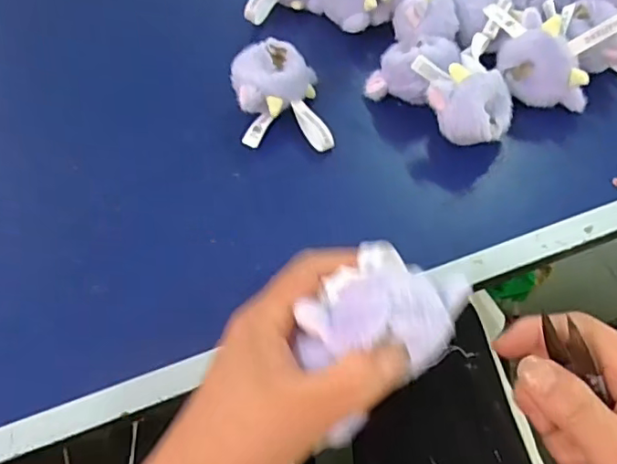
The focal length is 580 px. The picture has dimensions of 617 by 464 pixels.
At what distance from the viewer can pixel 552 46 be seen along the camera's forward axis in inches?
16.06

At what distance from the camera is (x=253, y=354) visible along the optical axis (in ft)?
0.870

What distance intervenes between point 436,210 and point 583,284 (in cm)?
63.8

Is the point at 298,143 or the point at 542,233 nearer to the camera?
the point at 542,233

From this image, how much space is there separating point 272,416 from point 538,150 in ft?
0.934

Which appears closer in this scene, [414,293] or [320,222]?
[414,293]

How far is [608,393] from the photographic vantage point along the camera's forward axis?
0.282 meters

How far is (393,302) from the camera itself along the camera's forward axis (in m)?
0.248

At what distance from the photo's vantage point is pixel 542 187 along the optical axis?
40.7 centimetres

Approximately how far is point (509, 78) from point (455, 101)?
67 mm

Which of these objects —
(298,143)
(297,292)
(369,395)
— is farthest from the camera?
(298,143)

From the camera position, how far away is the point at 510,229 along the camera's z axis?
1.313 feet

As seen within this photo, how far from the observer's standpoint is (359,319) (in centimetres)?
25.3

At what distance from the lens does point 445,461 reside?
400mm

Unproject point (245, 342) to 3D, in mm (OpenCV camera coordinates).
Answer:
(-30, 51, 270)

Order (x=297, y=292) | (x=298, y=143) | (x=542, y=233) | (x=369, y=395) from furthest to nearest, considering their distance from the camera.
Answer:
(x=298, y=143) > (x=542, y=233) > (x=297, y=292) > (x=369, y=395)

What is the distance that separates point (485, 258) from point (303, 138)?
15.6 cm

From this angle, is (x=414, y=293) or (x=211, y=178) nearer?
(x=414, y=293)

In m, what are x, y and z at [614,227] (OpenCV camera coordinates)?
(0.203, -0.003, 0.383)

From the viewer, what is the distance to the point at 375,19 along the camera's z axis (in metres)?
0.472

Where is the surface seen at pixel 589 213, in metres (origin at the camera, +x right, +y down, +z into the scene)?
(0.190, -0.013, 0.392)

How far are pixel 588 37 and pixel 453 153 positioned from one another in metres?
0.121

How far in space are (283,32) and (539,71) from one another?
210 millimetres
